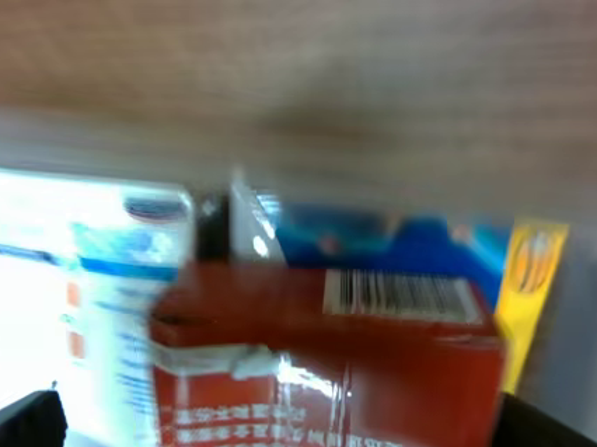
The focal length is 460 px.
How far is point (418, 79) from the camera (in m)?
0.142
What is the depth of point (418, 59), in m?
0.140
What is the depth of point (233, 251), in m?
0.116
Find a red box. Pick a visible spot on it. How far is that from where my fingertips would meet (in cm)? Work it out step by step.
Where the fingertips would meet: pixel (262, 417), depth ~ 9.5 cm
Red box: pixel (328, 369), depth ~ 8.6 cm
Ahead = object depth - fingertip depth = 8.6 - 9.5 = -0.9 cm
Right of the fingertips ~ 1.3 cm
Down from the fingertips ~ -1.2 cm
Total distance = sqrt(ahead**2 + right**2 + down**2) = sqrt((-0.9)**2 + 1.3**2 + (-1.2)**2) = 2.0 cm
